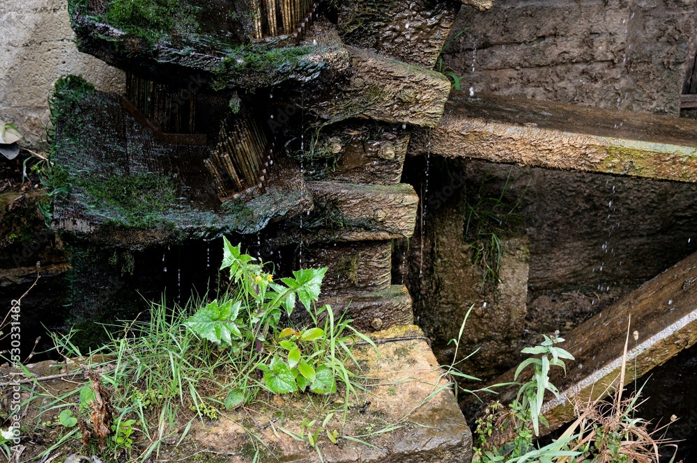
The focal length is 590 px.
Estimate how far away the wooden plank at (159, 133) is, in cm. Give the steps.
Endpoints: (121, 104), (206, 143)
Actual size ≈ 41.2 cm
Apparent size = √((206 − 121)² + (143 − 104)²) = 94 px
Distance = focal length × actual size / apparent size = 590 × 41.2 / 94 = 258.6 cm
